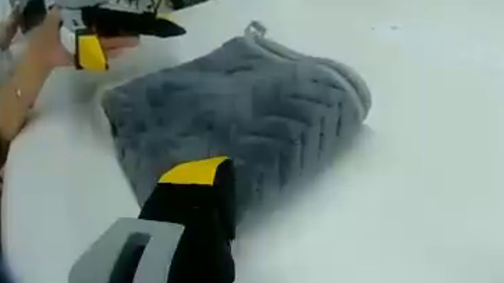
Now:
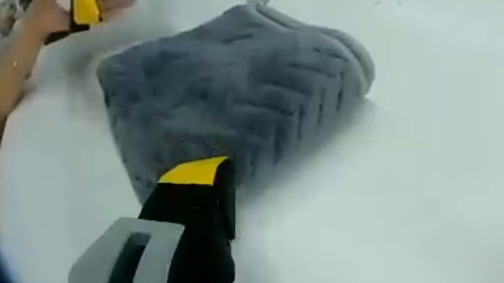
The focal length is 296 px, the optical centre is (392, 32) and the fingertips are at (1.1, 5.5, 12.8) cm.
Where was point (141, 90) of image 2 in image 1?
[147, 120]
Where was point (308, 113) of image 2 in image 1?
[309, 141]
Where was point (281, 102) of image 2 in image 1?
[284, 131]
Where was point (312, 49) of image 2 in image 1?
[310, 80]
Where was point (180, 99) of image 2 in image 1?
[186, 129]
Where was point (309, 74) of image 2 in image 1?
[309, 104]
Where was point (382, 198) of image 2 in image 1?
[382, 218]
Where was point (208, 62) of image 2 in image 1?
[211, 94]
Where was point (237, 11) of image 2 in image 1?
[236, 43]
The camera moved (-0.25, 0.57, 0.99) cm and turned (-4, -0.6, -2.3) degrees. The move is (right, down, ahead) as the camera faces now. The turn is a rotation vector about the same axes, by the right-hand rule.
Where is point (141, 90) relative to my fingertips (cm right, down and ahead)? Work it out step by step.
In image 1: (147, 120)
Lens distortion: too large to triangulate
Estimated depth ≈ 14.8 cm
Right of the camera ≈ -17.5 cm
Down from the camera ≈ 4.1 cm
From the fingertips = (right, down, depth) - fingertips = (-17.5, 4.1, 14.8) - (1.1, 5.5, 12.8) = (-18.6, -1.4, 2.0) cm
Is that point where the fingertips would close? no
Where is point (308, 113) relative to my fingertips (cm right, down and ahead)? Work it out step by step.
In image 1: (309, 141)
Lens distortion: too large to triangulate
Estimated depth ≈ 16.6 cm
Right of the camera ≈ -5.0 cm
Down from the camera ≈ 4.8 cm
From the fingertips = (right, down, depth) - fingertips = (-5.0, 4.8, 16.6) - (1.1, 5.5, 12.8) = (-6.1, -0.7, 3.8) cm
Is that point where the fingertips would close? no
